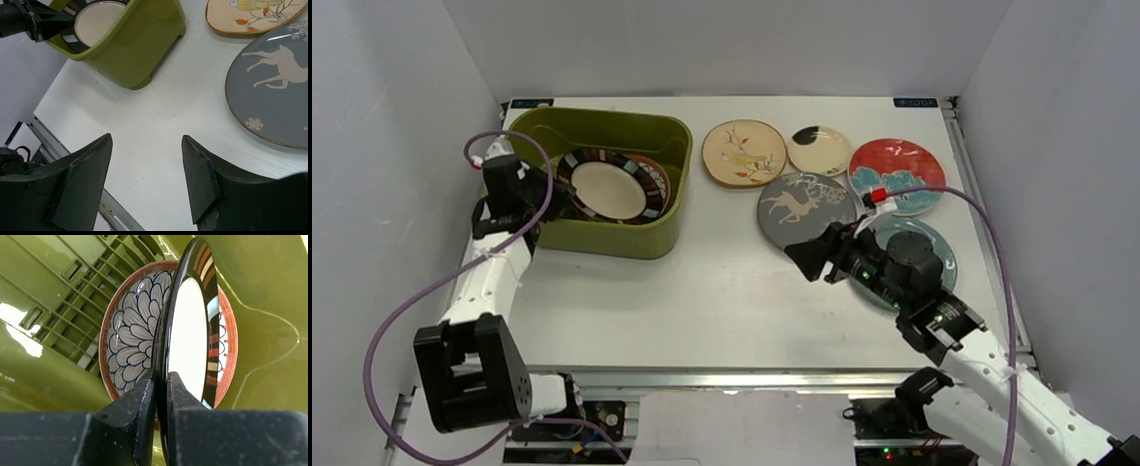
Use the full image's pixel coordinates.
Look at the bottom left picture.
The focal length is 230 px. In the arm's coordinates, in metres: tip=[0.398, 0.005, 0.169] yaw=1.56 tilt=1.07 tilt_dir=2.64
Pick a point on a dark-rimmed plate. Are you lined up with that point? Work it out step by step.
Dark-rimmed plate: at (190, 336)
Spot straight below the gripper: (105, 367)
Error right in the picture ≈ 0.062 m
Error up in the picture ≈ 0.030 m
Picture right, in the arm's axes = (cos(yaw), sin(yaw)) = (cos(1.56), sin(1.56)) = (0.011, 1.000)
Picture up, in the arm's axes = (-sin(yaw), cos(yaw)) = (-1.000, 0.011)
Move = error right × picture right + error up × picture up = 0.062 × (0.011, 1.000) + 0.030 × (-1.000, 0.011) = (-0.029, 0.062) m
New position = tip + move = (0.398, 0.005) + (-0.029, 0.062) = (0.369, 0.067) m
Distance to move = √((-0.029)² + 0.062²) = 0.068 m
Lined up (within 0.02 m)? 0.068 ≥ 0.02, so no
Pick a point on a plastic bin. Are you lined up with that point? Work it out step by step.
Plastic bin: at (268, 296)
Spot straight below the gripper: (105, 367)
Error right in the picture ≈ 0.185 m
Error up in the picture ≈ 0.086 m
Picture right, in the arm's axes = (cos(yaw), sin(yaw)) = (cos(1.56), sin(1.56)) = (0.011, 1.000)
Picture up, in the arm's axes = (-sin(yaw), cos(yaw)) = (-1.000, 0.011)
Move = error right × picture right + error up × picture up = 0.185 × (0.011, 1.000) + 0.086 × (-1.000, 0.011) = (-0.084, 0.186) m
New position = tip + move = (0.398, 0.005) + (-0.084, 0.186) = (0.314, 0.191) m
Distance to move = √((-0.084)² + 0.186²) = 0.204 m
Lined up (within 0.02 m)? 0.204 ≥ 0.02, so no
